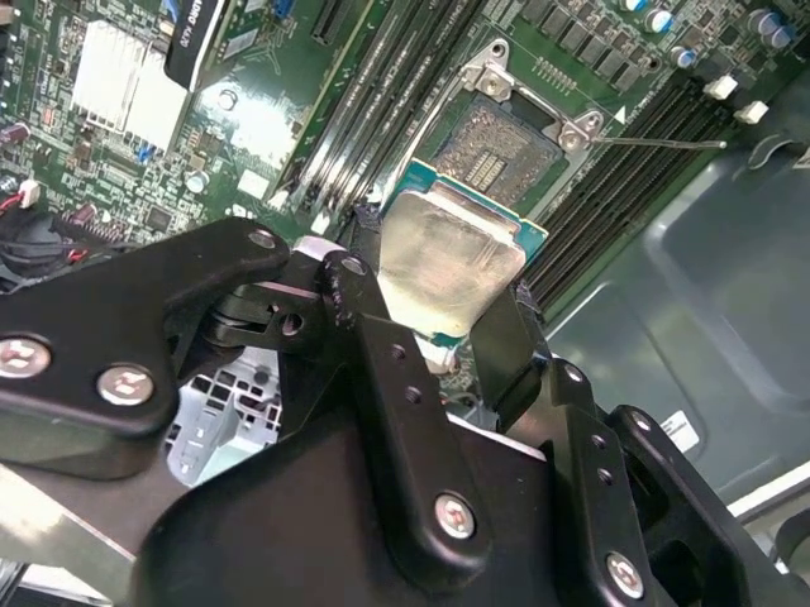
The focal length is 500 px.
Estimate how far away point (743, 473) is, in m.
0.162
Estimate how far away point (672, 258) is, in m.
0.243
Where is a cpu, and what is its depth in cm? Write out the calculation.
Pixel: (449, 259)
Endpoints: (381, 229), (497, 294)
Size in the image = sqrt((497 - 381)^2 + (294 - 229)^2) = 133 px
Actual size: about 4.0 cm
Distance from the camera = focal length * actual size / size in the image = 500 * 4.0 / 133 = 15.0 cm
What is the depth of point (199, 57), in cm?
15.7
